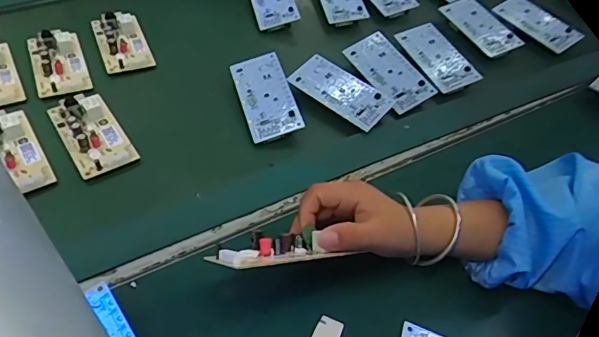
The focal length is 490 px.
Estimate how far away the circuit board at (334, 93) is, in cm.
57.5
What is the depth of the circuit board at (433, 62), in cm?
65.0
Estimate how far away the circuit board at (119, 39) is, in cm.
61.2
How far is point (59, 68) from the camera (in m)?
0.561
